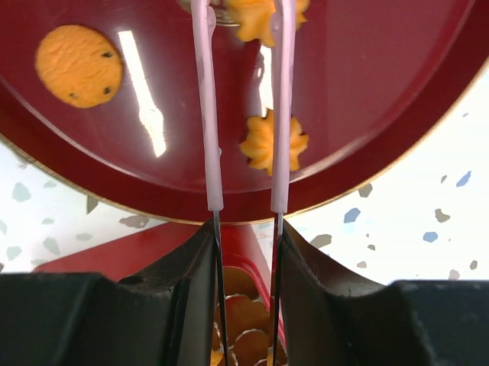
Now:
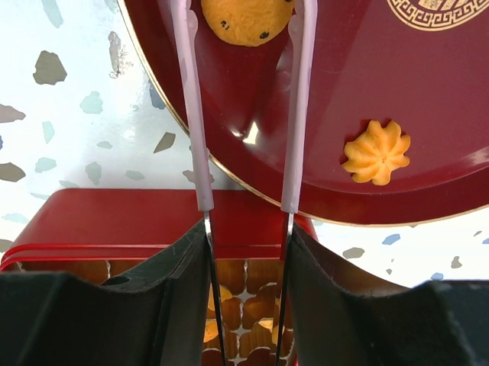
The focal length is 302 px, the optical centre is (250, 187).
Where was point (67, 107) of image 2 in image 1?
[5, 203]
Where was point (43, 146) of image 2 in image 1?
[5, 239]
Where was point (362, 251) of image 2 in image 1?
[330, 236]
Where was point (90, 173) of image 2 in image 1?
[49, 247]
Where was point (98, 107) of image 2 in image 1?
[27, 194]
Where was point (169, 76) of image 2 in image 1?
[49, 153]
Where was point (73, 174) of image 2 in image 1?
[37, 252]
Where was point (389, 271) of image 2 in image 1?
[370, 247]
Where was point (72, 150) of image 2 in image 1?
[27, 234]
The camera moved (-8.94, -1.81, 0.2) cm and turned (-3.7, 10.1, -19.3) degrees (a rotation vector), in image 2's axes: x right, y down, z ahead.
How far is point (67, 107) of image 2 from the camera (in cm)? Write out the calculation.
Match in image 1: (5, 203)
Lens distortion: small
Corrected for the turn = (5, 203) rotated by (3.7, -10.1, 19.3) degrees = (-87, 77)
Shift in x = -87 - 67 = -154 px
Pixels from centre = -87 - 250 = -337 px
Depth = (focal length * move right - pixels from centre * move ahead) / shift = (302 * (-8.94) - (-337) * 0.2) / (-154) = (-2699.88 - (-67.4)) / (-154) = -2632.48 / (-154) = 17.1 cm
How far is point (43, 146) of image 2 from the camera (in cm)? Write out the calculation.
Match in image 1: (5, 239)
Lens distortion: small
Corrected for the turn = (5, 239) rotated by (3.7, -10.1, 19.3) degrees = (-99, 118)
Shift in x = -99 - 43 = -142 px
Pixels from centre = -99 - 250 = -349 px
Depth = (focal length * move right - pixels from centre * move ahead) / shift = (302 * (-8.94) - (-349) * 0.2) / (-142) = (-2699.88 - (-69.8)) / (-142) = -2630.08 / (-142) = 18.5 cm
